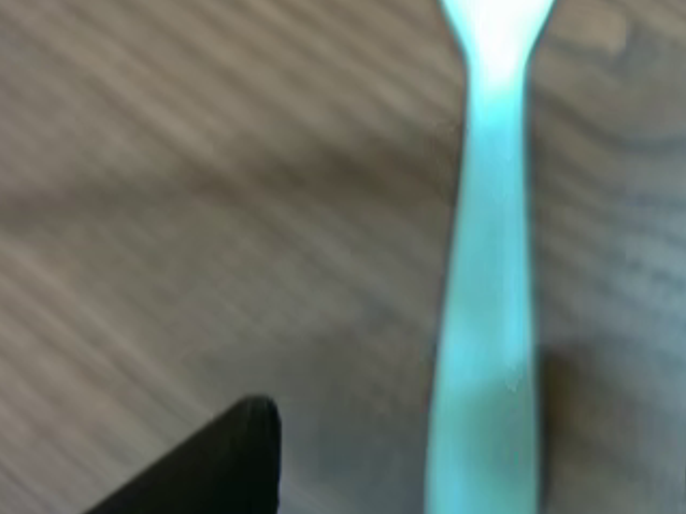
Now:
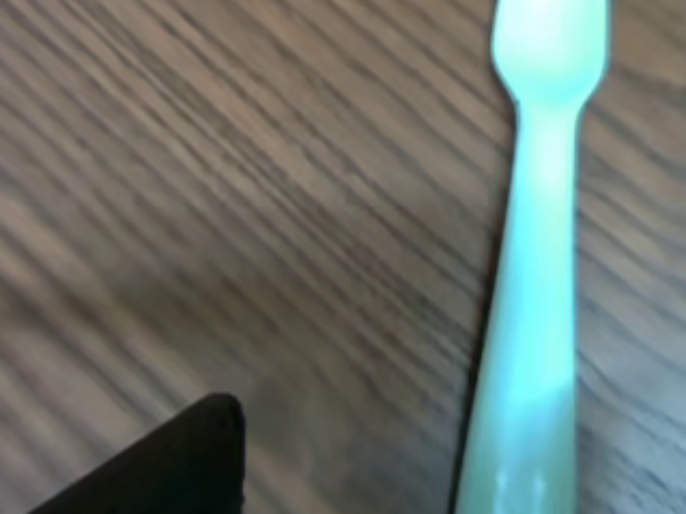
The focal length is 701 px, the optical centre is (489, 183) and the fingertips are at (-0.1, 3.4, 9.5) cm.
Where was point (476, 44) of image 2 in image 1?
[406, 37]
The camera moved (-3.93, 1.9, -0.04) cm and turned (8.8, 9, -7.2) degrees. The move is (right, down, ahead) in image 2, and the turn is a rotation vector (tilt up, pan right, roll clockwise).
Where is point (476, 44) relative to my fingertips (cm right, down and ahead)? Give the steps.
Match in image 1: (406, 37)
Lens distortion: small
With the camera's turn undone = (406, 37) rotated by (-8.8, -9, 7.2) degrees = (307, 128)
Shift in x = 307 − 476 = -169 px
Pixels from centre = 307 − 489 = -182 px
Depth = (focal length × move right − pixels from centre × move ahead) / shift = (701 × (-3.93) − (-182) × (-0.04)) / (-169) = (-2754.93 − 7.28) / (-169) = -2762.21 / (-169) = 16.3 cm
Right of the camera = (x − centre x) × depth / focal length = (476 − 489) × 16.3 / 701 = -0.3 cm
Down from the camera = (y − centre y) × depth / focal length = (44 − 183) × 16.3 / 701 = -3.2 cm
From the fingertips = (right, down, depth) − fingertips = (-0.3, -3.2, 16.3) − (-0.1, 3.4, 9.5) = (-0.2, -6.6, 6.8) cm
If I closed now, would that point be between the fingertips? no
